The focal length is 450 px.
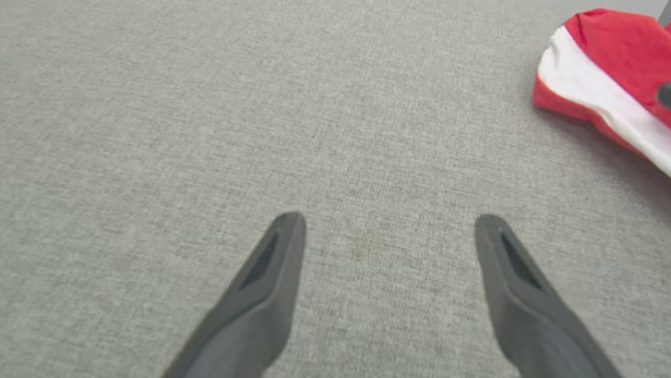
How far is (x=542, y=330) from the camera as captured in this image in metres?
0.07

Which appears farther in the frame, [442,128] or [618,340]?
[442,128]

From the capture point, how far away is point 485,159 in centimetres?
20.0

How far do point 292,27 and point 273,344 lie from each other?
0.768 feet

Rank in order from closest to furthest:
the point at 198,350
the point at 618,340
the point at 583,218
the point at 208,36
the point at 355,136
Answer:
the point at 198,350 → the point at 618,340 → the point at 583,218 → the point at 355,136 → the point at 208,36

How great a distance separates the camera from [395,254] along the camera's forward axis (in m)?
0.16

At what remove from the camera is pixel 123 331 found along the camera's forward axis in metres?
0.15

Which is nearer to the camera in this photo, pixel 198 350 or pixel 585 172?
pixel 198 350

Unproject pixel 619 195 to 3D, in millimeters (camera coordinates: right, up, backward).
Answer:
(126, -3, -186)

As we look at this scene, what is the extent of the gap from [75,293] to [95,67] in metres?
0.13

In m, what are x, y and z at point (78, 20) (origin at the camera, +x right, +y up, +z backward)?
(-0.147, 0.097, -0.285)

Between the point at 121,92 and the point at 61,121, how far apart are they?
2.9cm

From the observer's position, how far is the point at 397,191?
18.5 cm

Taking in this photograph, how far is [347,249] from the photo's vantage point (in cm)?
16.6

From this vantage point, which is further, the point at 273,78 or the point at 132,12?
the point at 132,12

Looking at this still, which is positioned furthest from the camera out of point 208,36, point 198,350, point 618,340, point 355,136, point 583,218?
point 208,36

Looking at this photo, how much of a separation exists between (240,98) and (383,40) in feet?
0.33

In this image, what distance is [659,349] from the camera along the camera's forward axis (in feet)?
0.45

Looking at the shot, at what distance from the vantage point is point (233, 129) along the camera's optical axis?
0.688 feet

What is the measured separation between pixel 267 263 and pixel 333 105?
0.14 m

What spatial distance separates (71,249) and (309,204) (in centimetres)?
8.1

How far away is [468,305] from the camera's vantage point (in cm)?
15.0

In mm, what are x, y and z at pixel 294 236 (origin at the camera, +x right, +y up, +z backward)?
(-8, -10, -101)
